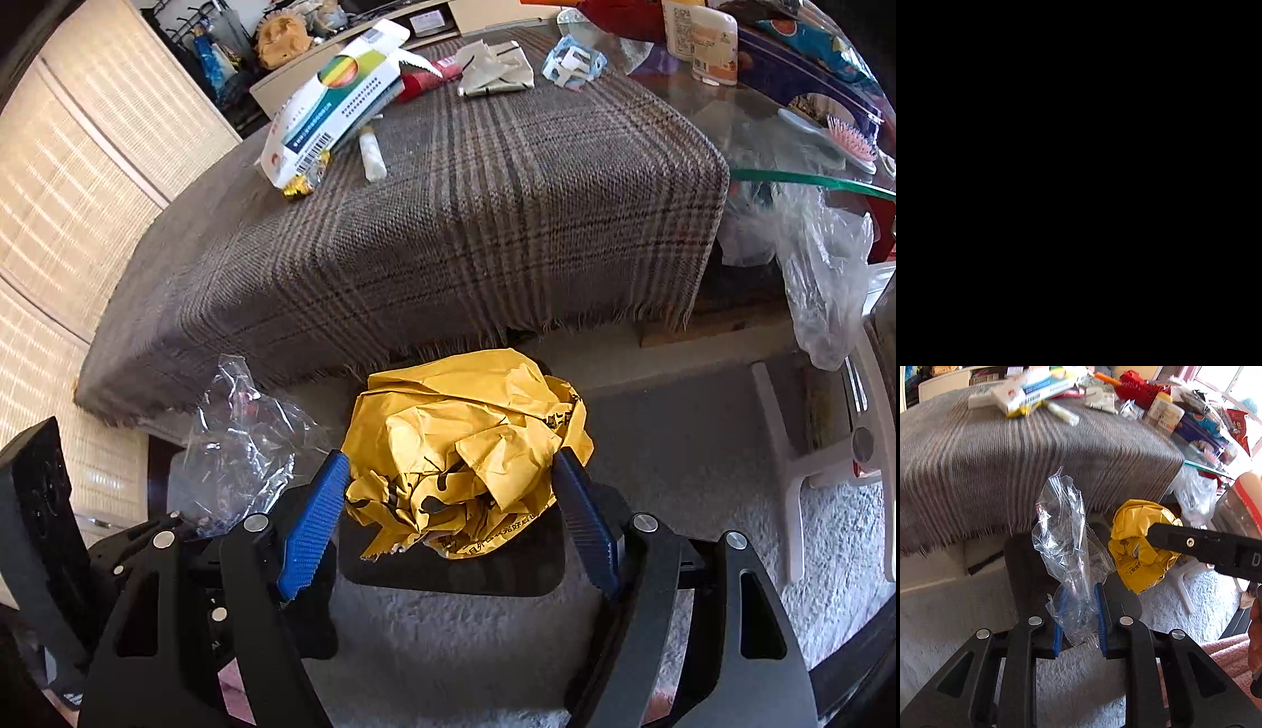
[request] How much larger is the depth of the dark square bin seen at x=503, y=570 than that of the crumpled yellow paper wad seen at x=464, y=448? Report lengths in cm. Digits only.
[reply] 11.3
[request] How much larger is the depth of the spot at pixel x=186, y=319 than that of the spot at pixel x=545, y=186? Report lengths in cm. Digits only.
[reply] 7.7
[request] How much larger is the depth of the spot at pixel x=694, y=336 than that of the spot at pixel x=668, y=288? Report lengths in cm. Digits only.
[reply] 19.9
[request] How much larger is the depth of the spot at pixel x=414, y=77 than that of the small white stick seen at x=371, y=157? Report lengths in cm. Digits only.
[reply] 4.3
[request] For this image, determine the depth of the spot at pixel x=643, y=206. Report lengths in cm. Digits only.
[reply] 15.2
[request] What distance separates the spot at pixel x=643, y=327 from the camera? Report lengths in cm. Digits only.
[reply] 41.9
